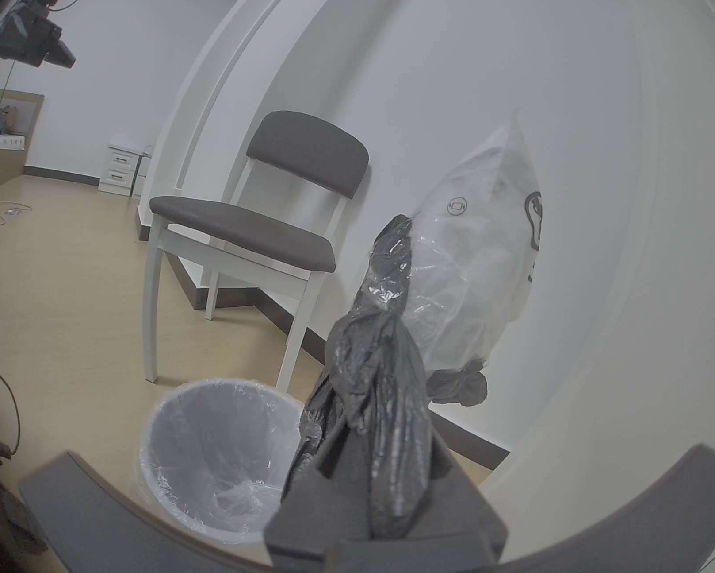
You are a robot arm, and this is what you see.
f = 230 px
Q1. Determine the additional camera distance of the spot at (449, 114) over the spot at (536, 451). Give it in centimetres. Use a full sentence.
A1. Seen from the camera, the spot at (449, 114) lies further off than the spot at (536, 451) by about 32 cm.

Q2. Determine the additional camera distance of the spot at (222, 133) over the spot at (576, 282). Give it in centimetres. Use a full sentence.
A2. Seen from the camera, the spot at (222, 133) lies further off than the spot at (576, 282) by about 34 cm.

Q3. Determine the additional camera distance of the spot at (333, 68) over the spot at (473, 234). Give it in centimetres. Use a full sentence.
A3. Seen from the camera, the spot at (333, 68) lies further off than the spot at (473, 234) by about 66 cm.

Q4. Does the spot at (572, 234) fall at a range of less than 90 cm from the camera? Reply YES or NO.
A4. YES

